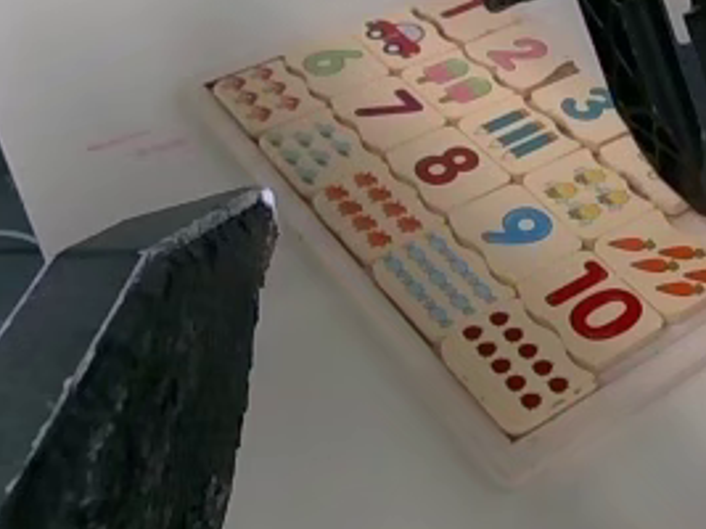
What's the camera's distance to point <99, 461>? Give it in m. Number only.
0.070
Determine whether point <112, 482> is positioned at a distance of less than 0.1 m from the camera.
Yes
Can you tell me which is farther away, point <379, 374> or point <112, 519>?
point <379, 374>
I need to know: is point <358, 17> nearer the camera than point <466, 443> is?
No
